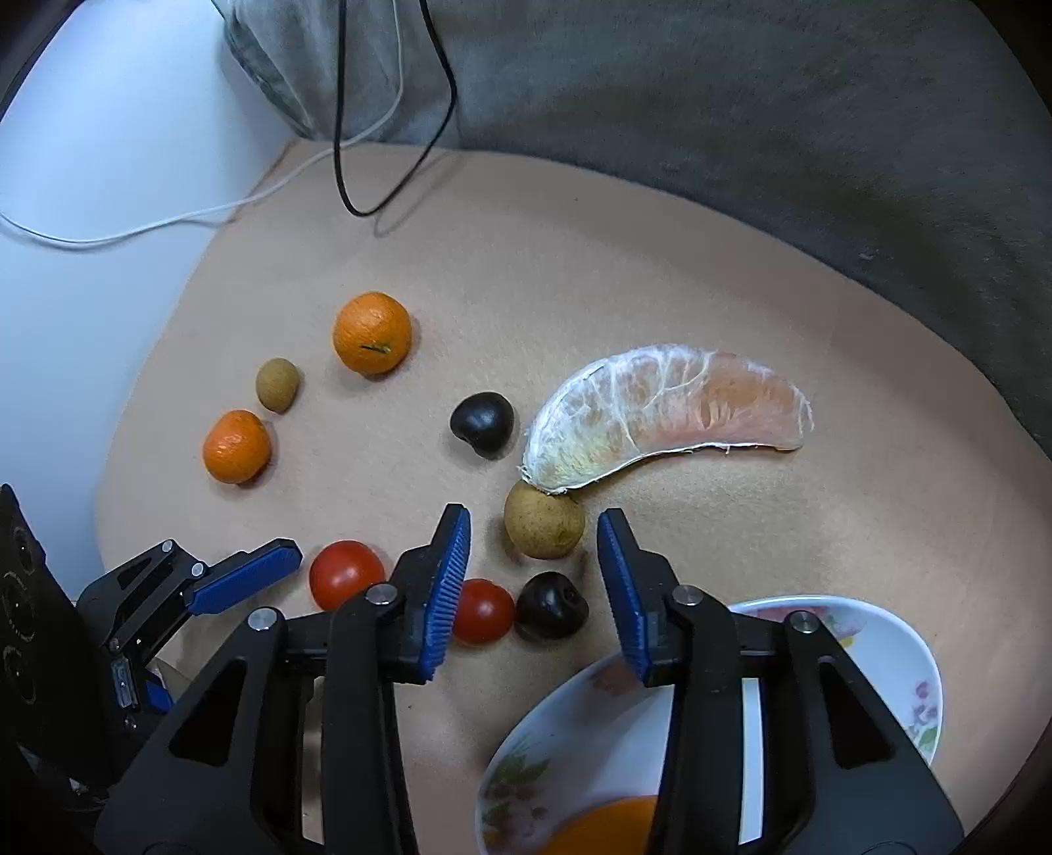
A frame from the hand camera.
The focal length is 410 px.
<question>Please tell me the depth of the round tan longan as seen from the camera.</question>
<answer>Somewhere near 126 millimeters.</answer>
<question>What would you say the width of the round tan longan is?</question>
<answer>About 27 millimeters, judging by the image.</answer>
